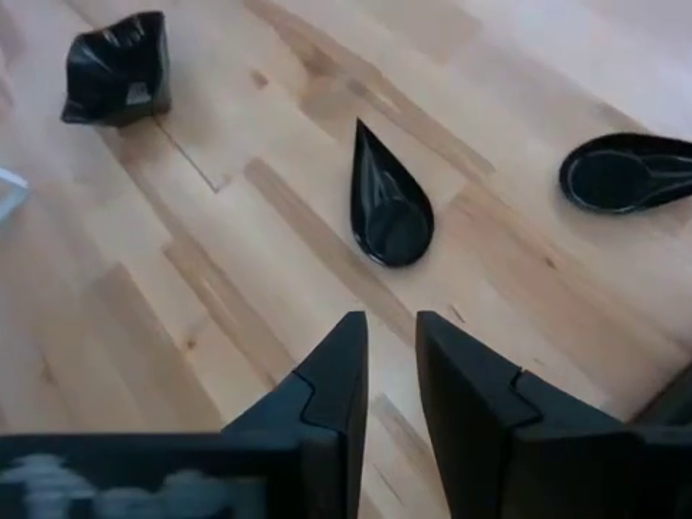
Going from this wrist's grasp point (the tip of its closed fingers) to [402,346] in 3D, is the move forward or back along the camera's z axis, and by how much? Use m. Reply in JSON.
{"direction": "forward", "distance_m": 0.166}

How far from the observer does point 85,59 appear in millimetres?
376

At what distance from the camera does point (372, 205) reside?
28.6cm

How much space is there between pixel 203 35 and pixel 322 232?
0.215m

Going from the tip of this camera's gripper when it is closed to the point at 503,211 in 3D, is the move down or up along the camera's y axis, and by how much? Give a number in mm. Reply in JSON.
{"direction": "up", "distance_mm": 47}

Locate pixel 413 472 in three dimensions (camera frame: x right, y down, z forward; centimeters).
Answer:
(3.7, 11.6, 25.6)

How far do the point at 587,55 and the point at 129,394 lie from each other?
1.227 ft

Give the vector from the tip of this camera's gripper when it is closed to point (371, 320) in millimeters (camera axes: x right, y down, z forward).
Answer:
(2, 19, 176)

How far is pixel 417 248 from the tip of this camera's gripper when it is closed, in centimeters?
17.4

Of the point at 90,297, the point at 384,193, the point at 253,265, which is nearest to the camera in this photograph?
the point at 384,193

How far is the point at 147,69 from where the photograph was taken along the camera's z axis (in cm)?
36.0

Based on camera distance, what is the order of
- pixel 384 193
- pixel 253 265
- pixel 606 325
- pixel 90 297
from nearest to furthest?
pixel 606 325, pixel 384 193, pixel 253 265, pixel 90 297

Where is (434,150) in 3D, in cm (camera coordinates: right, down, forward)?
(5.8, -7.1, 30.3)

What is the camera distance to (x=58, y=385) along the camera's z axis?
1.113 feet

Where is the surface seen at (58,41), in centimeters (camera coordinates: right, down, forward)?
(-27.2, -20.7, 44.4)

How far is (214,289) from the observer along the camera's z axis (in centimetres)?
32.3

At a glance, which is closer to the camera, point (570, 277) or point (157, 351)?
point (570, 277)

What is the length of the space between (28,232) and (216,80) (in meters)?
0.200

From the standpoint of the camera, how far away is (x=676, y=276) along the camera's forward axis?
24.3cm

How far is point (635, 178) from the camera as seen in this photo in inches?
9.85

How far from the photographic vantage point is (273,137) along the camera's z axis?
34.3cm

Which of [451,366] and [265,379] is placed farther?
[265,379]

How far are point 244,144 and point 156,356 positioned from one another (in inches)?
6.40

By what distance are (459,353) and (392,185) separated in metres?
0.214

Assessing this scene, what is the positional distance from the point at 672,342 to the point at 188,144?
0.343 m

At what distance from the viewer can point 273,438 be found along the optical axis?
35 mm

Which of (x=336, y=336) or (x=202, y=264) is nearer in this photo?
(x=336, y=336)
